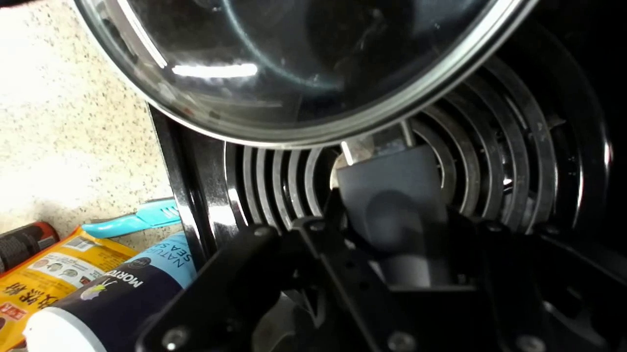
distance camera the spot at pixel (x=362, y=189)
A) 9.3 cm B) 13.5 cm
B)
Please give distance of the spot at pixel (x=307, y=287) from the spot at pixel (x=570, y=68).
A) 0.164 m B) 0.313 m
A)
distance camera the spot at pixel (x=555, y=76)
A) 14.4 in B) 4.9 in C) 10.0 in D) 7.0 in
D)
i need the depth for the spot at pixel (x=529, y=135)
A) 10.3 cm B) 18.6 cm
B)
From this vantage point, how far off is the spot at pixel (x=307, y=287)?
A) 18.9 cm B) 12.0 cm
B)
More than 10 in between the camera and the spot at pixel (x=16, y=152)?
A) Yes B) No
A)
